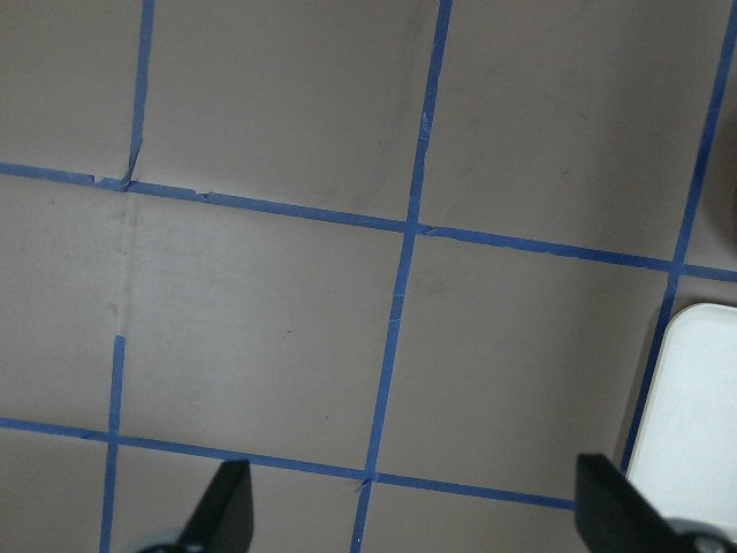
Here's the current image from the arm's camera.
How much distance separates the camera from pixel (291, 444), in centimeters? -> Close to 50.6 centimetres.
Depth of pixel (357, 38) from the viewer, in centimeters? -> Approximately 44.1 centimetres.
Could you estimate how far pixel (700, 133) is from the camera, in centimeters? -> Looks like 45.1 centimetres.
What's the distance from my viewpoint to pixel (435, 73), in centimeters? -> Maybe 44.5 centimetres.
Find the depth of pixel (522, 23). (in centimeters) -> 43.8 centimetres, roughly.
